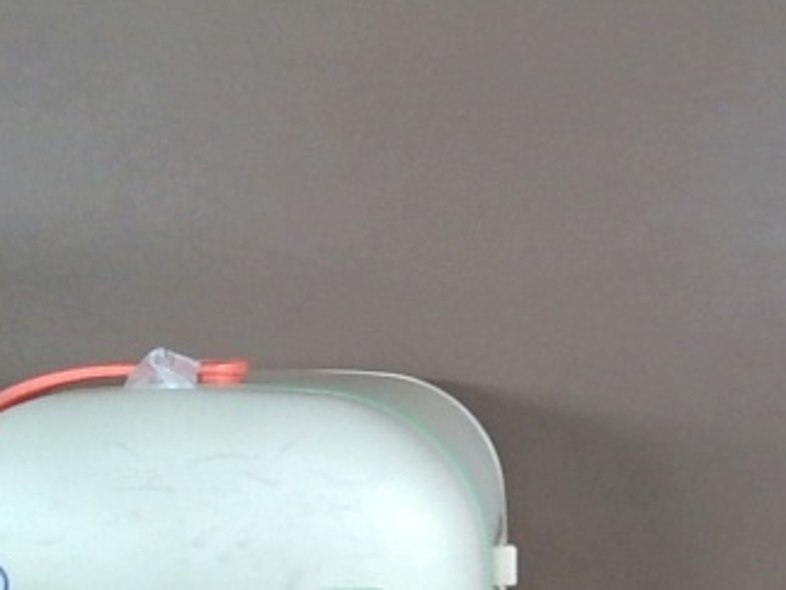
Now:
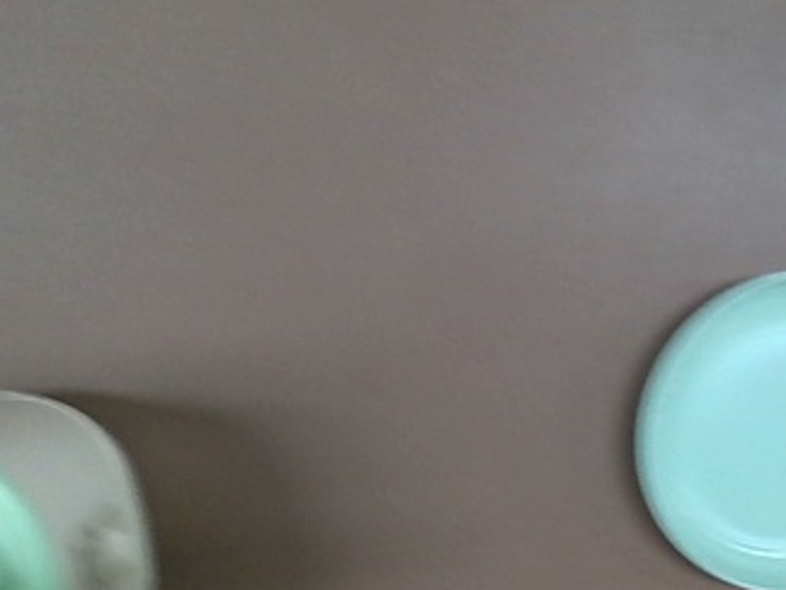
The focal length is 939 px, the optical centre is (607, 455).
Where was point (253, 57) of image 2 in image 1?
[705, 25]
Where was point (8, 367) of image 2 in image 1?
[387, 346]
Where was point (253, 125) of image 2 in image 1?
[693, 100]
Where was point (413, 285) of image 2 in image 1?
out of view
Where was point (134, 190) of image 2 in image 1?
[554, 162]
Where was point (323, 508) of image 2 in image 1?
[700, 542]
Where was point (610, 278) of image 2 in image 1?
out of view
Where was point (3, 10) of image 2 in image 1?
out of view
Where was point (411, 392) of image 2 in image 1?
out of view
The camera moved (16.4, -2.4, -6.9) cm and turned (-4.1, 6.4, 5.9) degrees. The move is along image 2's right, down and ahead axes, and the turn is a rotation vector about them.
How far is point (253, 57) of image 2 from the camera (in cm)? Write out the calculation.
Match in image 1: (705, 25)
Lens distortion: small
With the camera's turn undone = (705, 25) rotated by (4.1, -6.4, -5.9) degrees = (552, -60)
Shift in x = 552 - 253 = 299 px
Pixels from centre = 552 - 607 = -55 px
Depth = (focal length × move right - pixels from centre × move ahead) / shift = (939 × 16.4 - (-55) × (-6.9)) / 299 = (15399.6 - 379.5) / 299 = 15020.1 / 299 = 50.2 cm
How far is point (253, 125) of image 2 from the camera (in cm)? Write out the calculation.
Match in image 1: (693, 100)
Lens distortion: small
With the camera's turn undone = (693, 100) rotated by (4.1, -6.4, -5.9) degrees = (548, 20)
Shift in x = 548 - 253 = 295 px
Pixels from centre = 548 - 607 = -59 px
Depth = (focal length × move right - pixels from centre × move ahead) / shift = (939 × 16.4 - (-59) × (-6.9)) / 295 = (15399.6 - 407.1) / 295 = 14992.5 / 295 = 50.8 cm
